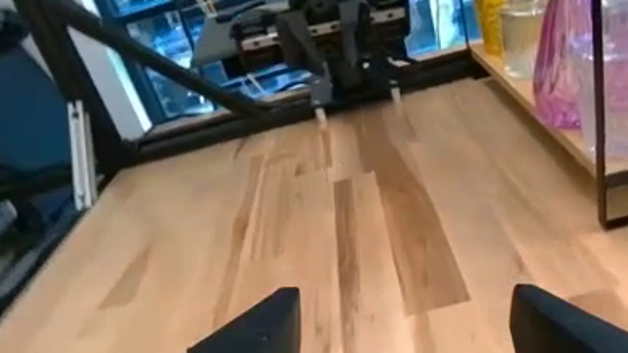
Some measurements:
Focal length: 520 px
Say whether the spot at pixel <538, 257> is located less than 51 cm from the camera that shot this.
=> yep
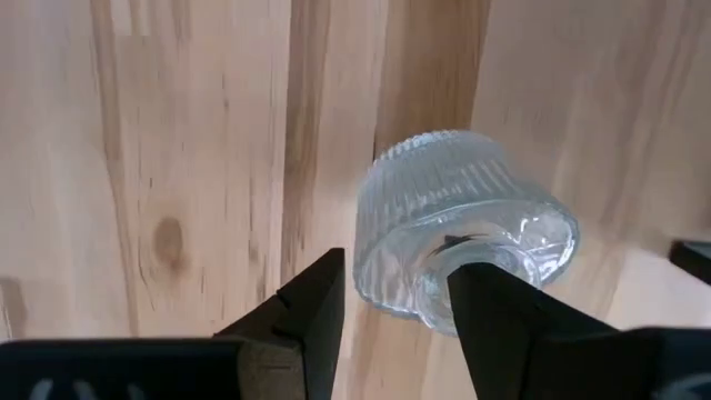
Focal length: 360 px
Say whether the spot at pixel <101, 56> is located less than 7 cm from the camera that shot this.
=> nope
